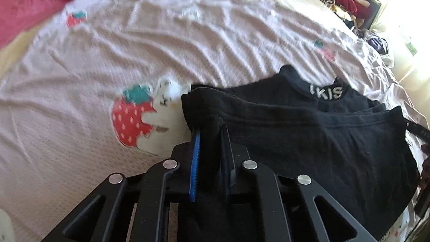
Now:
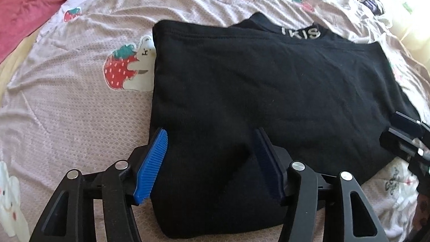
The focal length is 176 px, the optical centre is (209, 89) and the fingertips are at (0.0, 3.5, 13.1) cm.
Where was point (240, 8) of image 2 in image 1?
[268, 53]
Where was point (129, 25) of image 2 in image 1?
[143, 55]
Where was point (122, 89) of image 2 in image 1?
[136, 148]
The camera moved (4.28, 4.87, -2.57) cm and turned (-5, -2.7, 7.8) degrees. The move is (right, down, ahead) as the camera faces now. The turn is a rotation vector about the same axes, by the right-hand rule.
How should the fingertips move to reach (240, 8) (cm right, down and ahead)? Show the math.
Same point in image 1: (268, 53)
Lens distortion: small
Without the rotation = (268, 53) rotated by (5, 2.7, -7.8) degrees = (272, 27)
Shift in x = 272 - 240 = 32 px
Pixels from centre = 272 - 209 = 63 px
Depth = (focal length · move right - pixels from centre · move ahead) / shift = (176 · 4.28 - 63 · (-2.57)) / 32 = (753.28 - (-161.91)) / 32 = 915.19 / 32 = 28.6 cm
Right of the camera ≈ 5.6 cm
Down from the camera ≈ -14.3 cm
From the fingertips = (right, down, depth) - fingertips = (5.6, -14.3, 28.6) - (0.0, 3.5, 13.1) = (5.6, -17.8, 15.5) cm
Between the fingers? no
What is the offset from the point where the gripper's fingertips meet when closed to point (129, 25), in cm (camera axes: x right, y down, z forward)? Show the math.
Same point in image 1: (143, 55)
Lens distortion: too large to triangulate
Depth ≈ 24.8 cm
Right of the camera ≈ -12.7 cm
Down from the camera ≈ -10.2 cm
From the fingertips = (right, down, depth) - fingertips = (-12.7, -10.2, 24.8) - (0.0, 3.5, 13.1) = (-12.7, -13.7, 11.7) cm
Between the fingers? no
